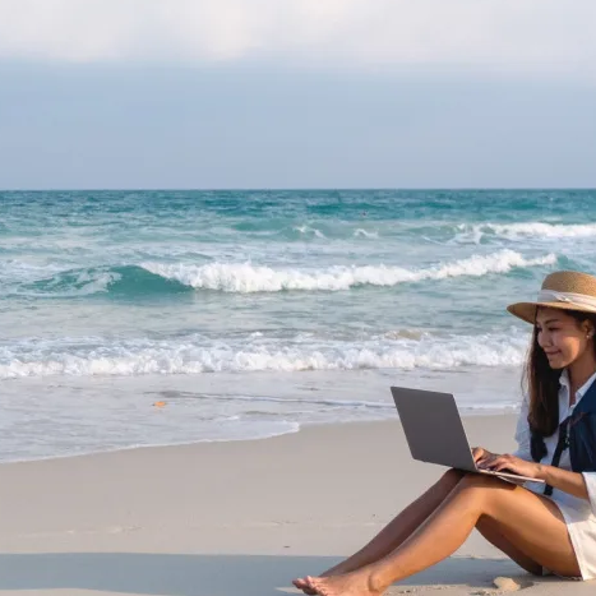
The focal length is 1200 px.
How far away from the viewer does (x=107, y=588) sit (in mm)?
4365

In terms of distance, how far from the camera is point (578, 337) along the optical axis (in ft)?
13.7

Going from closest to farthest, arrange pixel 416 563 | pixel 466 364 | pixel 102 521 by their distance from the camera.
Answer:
pixel 416 563
pixel 102 521
pixel 466 364

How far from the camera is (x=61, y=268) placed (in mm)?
20124

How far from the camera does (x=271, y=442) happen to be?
7559mm

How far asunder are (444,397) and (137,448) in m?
3.72

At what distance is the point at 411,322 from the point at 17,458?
7.78m

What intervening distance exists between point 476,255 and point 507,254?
23.2 inches

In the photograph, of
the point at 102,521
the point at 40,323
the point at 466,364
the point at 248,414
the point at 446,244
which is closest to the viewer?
the point at 102,521

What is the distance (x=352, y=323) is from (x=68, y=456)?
23.8 ft

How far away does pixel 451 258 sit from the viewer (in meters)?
23.9

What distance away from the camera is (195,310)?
610 inches

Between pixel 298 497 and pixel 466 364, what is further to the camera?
pixel 466 364

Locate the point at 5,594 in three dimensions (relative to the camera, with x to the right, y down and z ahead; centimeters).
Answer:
(-104, 106, 429)

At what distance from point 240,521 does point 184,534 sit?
1.21 feet

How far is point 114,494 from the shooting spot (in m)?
6.11

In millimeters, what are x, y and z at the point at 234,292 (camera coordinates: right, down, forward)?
(-962, -77, 18034)

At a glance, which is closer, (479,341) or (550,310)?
(550,310)

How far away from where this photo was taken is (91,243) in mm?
26269

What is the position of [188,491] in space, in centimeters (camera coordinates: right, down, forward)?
(-56, 99, 616)

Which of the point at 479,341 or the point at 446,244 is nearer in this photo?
the point at 479,341

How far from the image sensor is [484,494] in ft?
13.5

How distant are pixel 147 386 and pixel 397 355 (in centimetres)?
268
